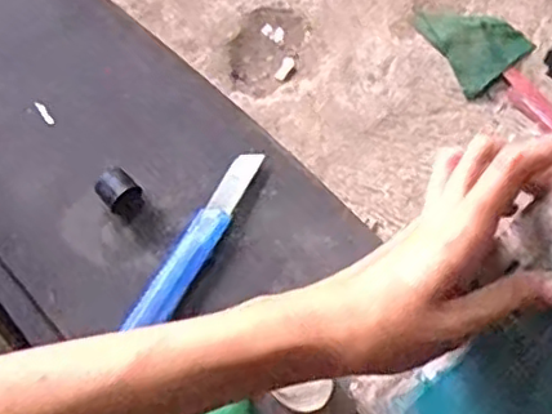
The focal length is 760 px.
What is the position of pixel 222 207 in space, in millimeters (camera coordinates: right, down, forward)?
(-35, -1, 514)

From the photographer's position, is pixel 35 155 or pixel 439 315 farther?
pixel 35 155

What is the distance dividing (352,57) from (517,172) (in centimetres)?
34.1

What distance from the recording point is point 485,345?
0.355 m

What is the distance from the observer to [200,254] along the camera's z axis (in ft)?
1.662

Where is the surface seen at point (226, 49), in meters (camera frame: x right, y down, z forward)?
(-0.042, -0.134, 0.641)

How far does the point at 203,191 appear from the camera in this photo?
1.714 ft

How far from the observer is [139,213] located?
525 mm

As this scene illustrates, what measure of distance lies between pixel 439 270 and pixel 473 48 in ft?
1.145

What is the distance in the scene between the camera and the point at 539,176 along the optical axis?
30.3cm

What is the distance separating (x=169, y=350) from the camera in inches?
11.77

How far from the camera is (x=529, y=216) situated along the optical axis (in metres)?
0.313

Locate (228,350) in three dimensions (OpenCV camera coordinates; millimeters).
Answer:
(-17, 54, 299)

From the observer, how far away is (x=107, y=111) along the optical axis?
0.548 meters

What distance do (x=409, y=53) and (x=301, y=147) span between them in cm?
12.0

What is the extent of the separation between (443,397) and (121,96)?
305 millimetres

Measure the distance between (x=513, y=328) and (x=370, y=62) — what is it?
329 millimetres

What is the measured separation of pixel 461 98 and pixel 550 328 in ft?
1.015

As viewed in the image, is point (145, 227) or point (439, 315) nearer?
point (439, 315)

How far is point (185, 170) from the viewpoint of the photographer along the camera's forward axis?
1.728 feet
